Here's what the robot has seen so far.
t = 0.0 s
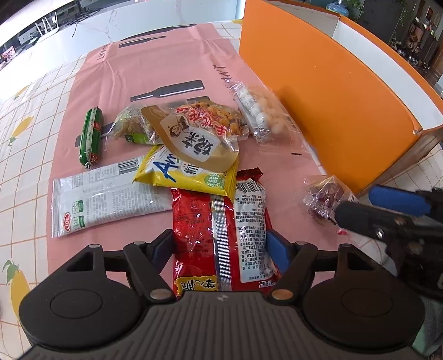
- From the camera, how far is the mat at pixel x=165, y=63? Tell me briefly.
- Approximately 28.1 centimeters.
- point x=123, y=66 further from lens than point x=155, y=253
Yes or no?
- Yes.
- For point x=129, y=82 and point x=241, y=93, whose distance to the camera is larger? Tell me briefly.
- Point x=129, y=82 is the more distant one.
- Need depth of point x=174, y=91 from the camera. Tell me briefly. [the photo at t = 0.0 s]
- Somewhere near 24.9 centimeters.
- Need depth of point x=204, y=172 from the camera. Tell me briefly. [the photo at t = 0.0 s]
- Depth: 15.4 centimeters.
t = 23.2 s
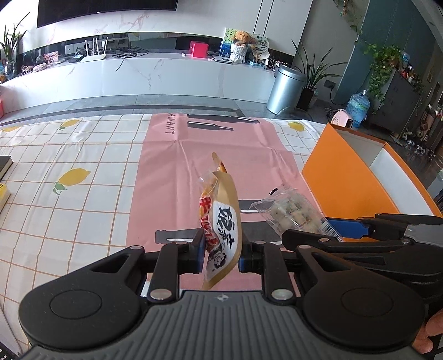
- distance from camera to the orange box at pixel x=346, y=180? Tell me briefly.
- I'd say 27.0 centimeters.
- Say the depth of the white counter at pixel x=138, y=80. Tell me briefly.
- Close to 132.3 centimeters.
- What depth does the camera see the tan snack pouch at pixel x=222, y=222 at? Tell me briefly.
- About 12.7 centimeters.
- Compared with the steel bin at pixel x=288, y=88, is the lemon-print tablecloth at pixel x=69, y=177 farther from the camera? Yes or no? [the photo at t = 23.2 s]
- No.
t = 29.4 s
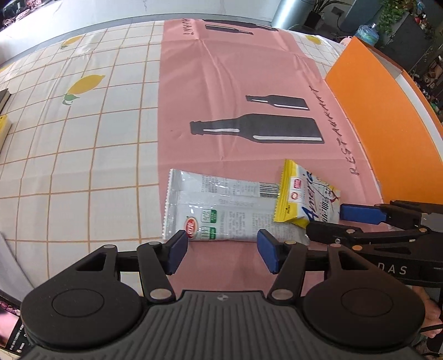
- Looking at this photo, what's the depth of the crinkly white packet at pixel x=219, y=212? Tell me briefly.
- 17.5 centimeters.
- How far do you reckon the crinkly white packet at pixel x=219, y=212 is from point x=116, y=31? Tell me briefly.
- Looks like 39.2 centimeters.
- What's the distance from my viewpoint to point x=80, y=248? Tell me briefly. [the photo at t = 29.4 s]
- 14.5 centimeters or so.
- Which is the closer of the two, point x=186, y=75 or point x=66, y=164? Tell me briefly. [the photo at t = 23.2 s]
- Looks like point x=66, y=164.
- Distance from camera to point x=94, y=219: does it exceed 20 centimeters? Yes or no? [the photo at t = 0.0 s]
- No.
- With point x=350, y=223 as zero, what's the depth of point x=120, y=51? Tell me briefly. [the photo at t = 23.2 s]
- It's 110.0 centimeters farther away.
